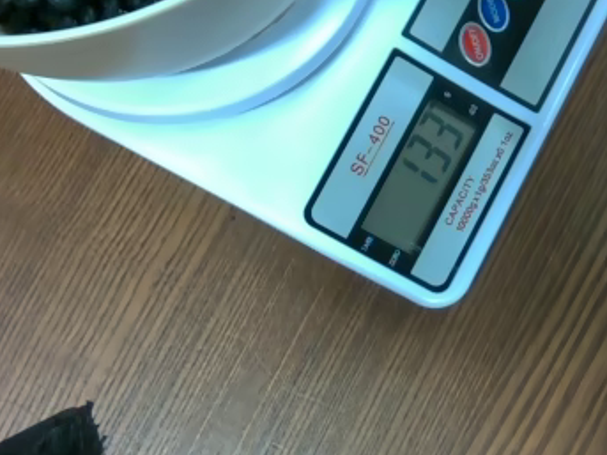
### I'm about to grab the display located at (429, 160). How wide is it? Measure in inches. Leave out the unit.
0.8

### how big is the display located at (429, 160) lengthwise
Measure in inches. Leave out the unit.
2.0

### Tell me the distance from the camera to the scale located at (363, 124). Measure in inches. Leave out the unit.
7.8

